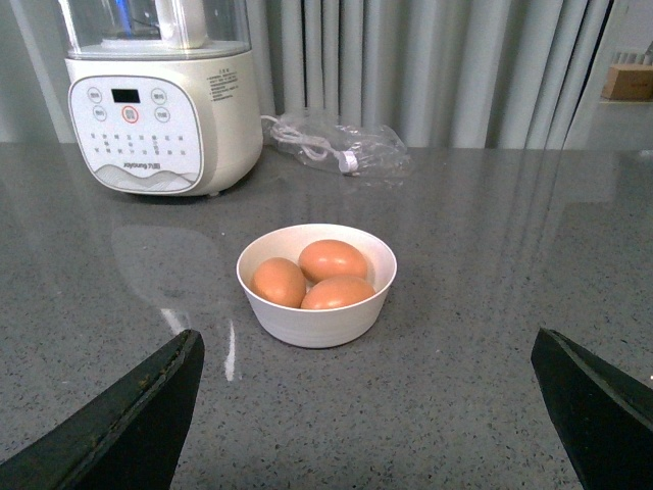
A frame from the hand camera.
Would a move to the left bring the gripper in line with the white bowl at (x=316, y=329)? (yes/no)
Yes
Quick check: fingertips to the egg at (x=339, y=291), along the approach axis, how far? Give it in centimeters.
Approx. 15.2 centimeters
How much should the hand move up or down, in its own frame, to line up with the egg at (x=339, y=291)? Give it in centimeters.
Down: 9.5 centimeters
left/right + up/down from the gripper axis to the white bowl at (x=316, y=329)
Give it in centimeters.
Left: 1.5 centimeters; down: 11.1 centimeters
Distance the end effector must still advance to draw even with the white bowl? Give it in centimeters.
Approx. 13.1 centimeters
